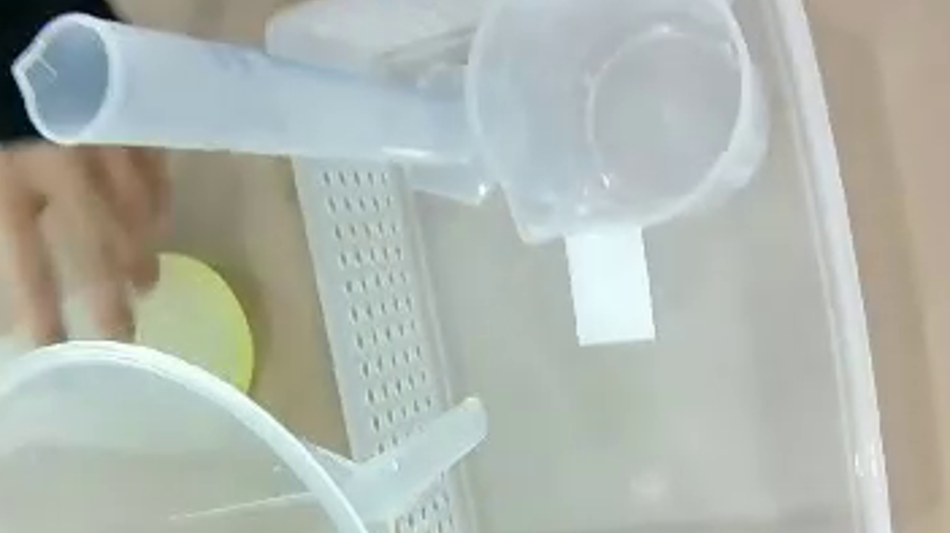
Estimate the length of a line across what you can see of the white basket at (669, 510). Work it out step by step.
Actual size ≈ 21.6 cm
Opposite edges: (335, 355), (852, 249)
Size in the image = √((852 - 335)² + (355 - 249)²) = 528 px
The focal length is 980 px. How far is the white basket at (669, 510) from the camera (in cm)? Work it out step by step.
Depth = focal length · actual size / size in the image = 980 · 21.6 / 528 = 40.1 cm
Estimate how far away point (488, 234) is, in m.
0.448
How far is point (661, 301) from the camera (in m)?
0.415
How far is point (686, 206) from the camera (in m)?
0.364
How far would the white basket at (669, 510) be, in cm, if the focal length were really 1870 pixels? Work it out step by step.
Depth = focal length · actual size / size in the image = 1870 · 21.6 / 528 = 76.5 cm
